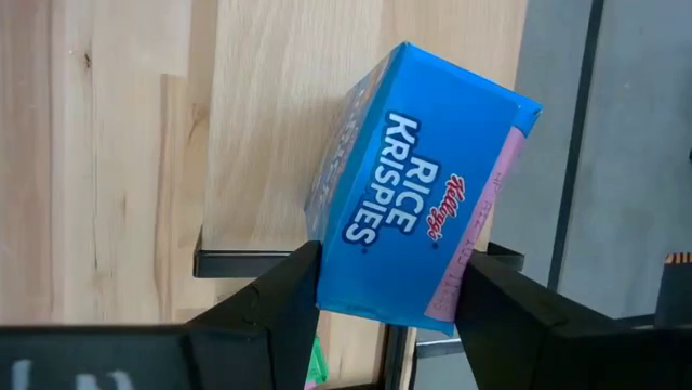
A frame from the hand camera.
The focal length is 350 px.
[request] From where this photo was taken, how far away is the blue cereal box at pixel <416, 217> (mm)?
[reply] 91mm
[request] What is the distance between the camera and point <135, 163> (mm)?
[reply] 302mm
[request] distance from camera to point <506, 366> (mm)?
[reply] 69mm
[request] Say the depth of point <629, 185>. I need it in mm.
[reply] 1744mm
